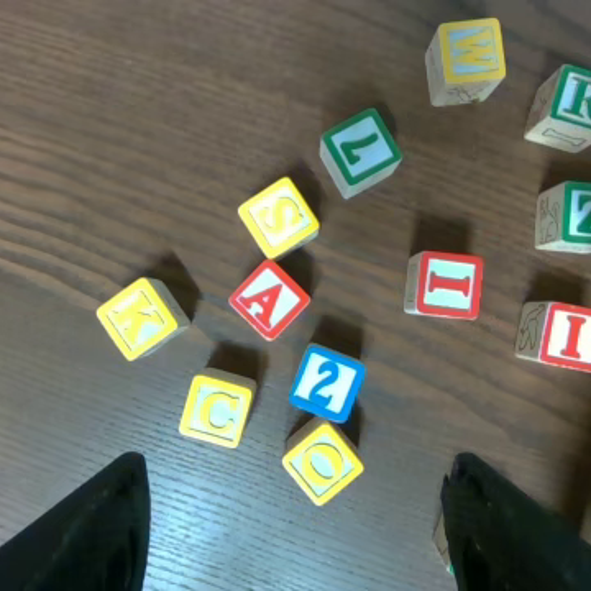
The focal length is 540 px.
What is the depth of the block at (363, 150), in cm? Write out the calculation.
True size ≈ 3.3 cm
Edges: (329, 170), (389, 136)
Size in pixels = √((389 - 329)² + (170 - 136)²) = 69 px
Depth = focal length × true size / size in pixels = 540 × 3.3 / 69 = 25.8 cm
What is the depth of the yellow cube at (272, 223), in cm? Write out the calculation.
True size ≈ 3.1 cm
Edges: (253, 237), (306, 202)
Size in pixels = √((306 - 253)² + (237 - 202)²) = 64 px
Depth = focal length × true size / size in pixels = 540 × 3.1 / 64 = 26.2 cm
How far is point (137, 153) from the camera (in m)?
0.29
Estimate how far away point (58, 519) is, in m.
0.07
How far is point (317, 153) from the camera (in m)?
0.29
